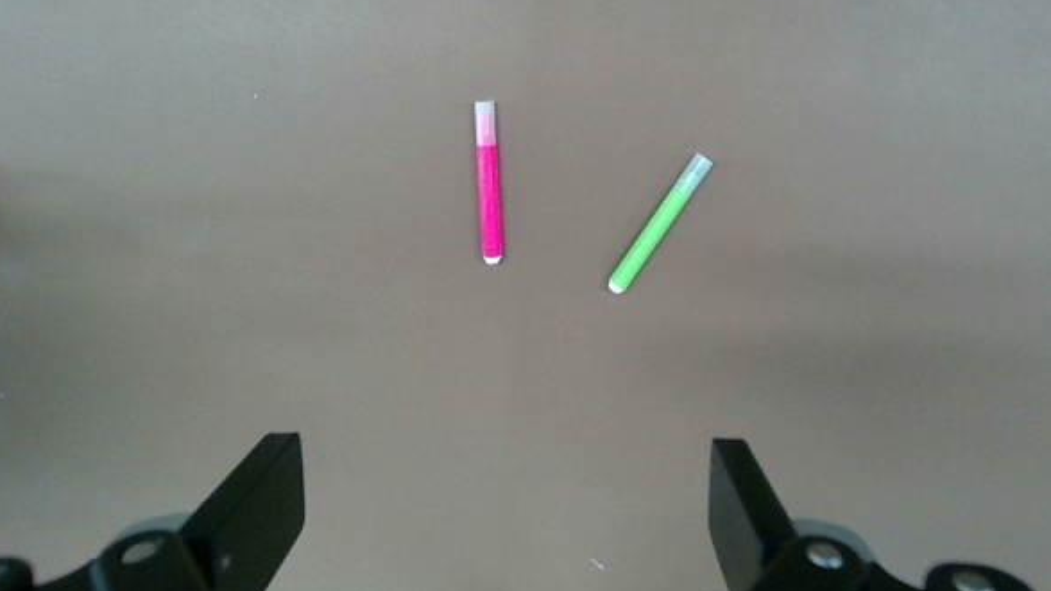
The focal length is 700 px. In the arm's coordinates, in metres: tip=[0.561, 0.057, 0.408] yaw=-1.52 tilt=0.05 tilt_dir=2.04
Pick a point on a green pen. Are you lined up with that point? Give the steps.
Green pen: at (681, 192)
Going straight down, the gripper lands at: (565, 207)
Gap right in the picture ≈ 0.094 m
Gap up in the picture ≈ 0.012 m
Picture right, in the arm's axes = (cos(yaw), sin(yaw)) = (cos(-1.52), sin(-1.52)) = (0.051, -0.999)
Picture up, in the arm's axes = (-sin(yaw), cos(yaw)) = (0.999, 0.051)
Move = gap right · picture right + gap up · picture up = 0.094 · (0.051, -0.999) + 0.012 · (0.999, 0.051) = (0.017, -0.093) m
Goal = tip + move = (0.561, 0.057) + (0.017, -0.093) = (0.578, -0.036) m
Distance to move = √(0.017² + (-0.093)²) = 0.095 m
Lined up (within 0.02 m)? 0.095 ≥ 0.02, so no
